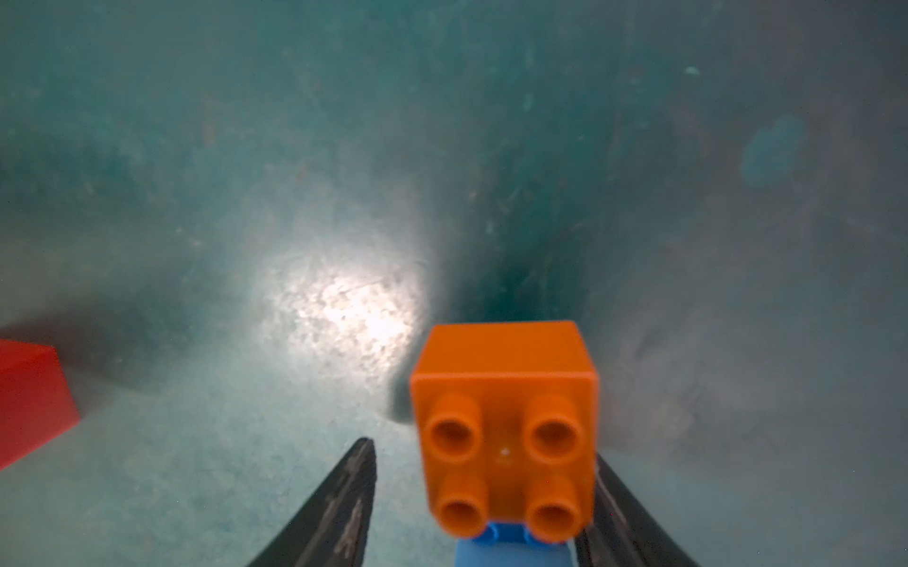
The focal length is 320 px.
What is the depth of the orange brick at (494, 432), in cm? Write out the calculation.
Physical span ≈ 3.1 cm
Edge pixels: (418, 432), (595, 432)
Apparent span = 595 - 418 = 177 px
Distance from the camera = focal length * physical span / apparent span = 320 * 3.1 / 177 = 5.6 cm
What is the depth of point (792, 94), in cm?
7.2
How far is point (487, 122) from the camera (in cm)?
8.1
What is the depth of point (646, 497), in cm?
10.7
